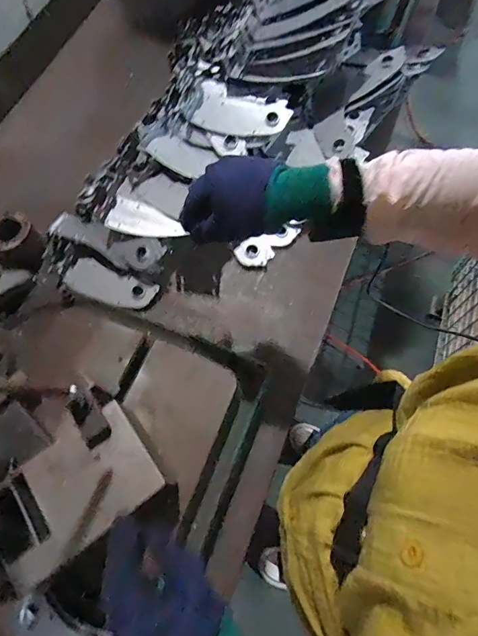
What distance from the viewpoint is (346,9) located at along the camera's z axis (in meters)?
0.654

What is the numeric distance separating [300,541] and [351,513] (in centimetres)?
6.8

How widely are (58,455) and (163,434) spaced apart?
0.134m

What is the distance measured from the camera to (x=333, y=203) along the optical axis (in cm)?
40.4

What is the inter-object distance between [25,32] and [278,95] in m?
1.071

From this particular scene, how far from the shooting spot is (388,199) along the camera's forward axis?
0.385 metres

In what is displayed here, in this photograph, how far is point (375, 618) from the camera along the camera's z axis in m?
0.247

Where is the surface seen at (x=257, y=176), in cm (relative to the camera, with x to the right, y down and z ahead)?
(2.0, -14.9, 43.1)

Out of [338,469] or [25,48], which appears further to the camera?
[25,48]

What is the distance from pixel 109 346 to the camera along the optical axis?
0.617 m

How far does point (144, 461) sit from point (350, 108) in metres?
0.666

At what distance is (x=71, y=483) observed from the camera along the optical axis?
0.474 meters

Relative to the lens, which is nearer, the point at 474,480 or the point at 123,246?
the point at 474,480

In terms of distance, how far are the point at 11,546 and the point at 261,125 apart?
2.285 ft

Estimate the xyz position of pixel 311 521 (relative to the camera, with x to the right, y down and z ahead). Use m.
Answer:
(0.067, 0.187, 0.389)

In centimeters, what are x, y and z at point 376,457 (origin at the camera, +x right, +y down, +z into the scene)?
(12.5, 12.7, 38.2)

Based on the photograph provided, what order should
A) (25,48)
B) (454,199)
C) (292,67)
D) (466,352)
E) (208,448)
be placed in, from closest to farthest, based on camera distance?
(466,352) < (454,199) < (208,448) < (292,67) < (25,48)

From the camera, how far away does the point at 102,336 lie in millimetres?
625

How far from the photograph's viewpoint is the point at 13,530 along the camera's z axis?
18.38 inches

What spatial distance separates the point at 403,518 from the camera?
0.244m

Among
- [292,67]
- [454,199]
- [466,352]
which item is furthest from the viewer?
[292,67]

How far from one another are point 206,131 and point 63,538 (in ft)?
2.131

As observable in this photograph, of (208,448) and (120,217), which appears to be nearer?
(208,448)
